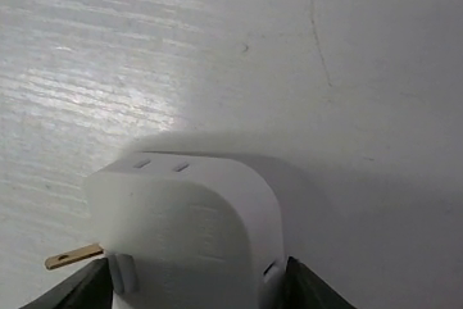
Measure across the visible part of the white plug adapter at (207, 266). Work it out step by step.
Actual size ~ 4.8 cm
Endpoints: (116, 287), (283, 250)
Size in pixels = sqrt((283 - 116)**2 + (287 - 250)**2) = 171 px
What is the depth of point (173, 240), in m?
0.128
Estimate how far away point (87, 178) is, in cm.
13.3
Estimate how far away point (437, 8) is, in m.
0.117
